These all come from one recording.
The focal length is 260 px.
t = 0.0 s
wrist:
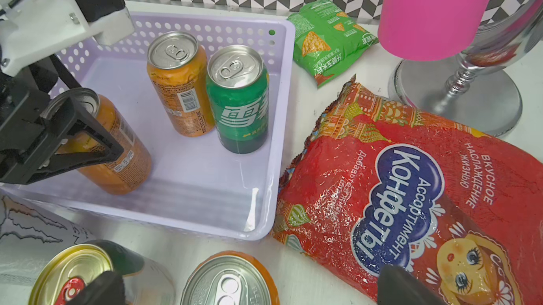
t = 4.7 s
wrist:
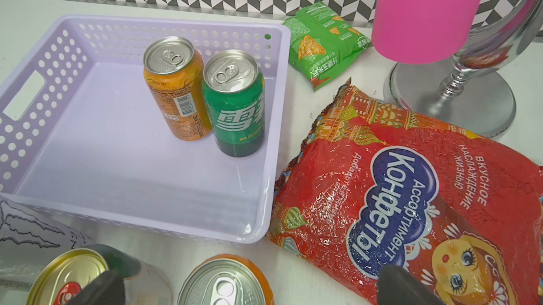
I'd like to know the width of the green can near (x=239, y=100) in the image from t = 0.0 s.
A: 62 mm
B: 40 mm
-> A
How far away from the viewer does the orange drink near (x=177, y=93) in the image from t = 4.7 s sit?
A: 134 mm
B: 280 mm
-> B
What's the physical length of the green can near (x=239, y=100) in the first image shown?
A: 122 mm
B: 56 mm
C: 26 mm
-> A
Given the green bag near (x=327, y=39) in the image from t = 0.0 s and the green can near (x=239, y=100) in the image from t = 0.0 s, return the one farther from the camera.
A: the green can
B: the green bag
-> B
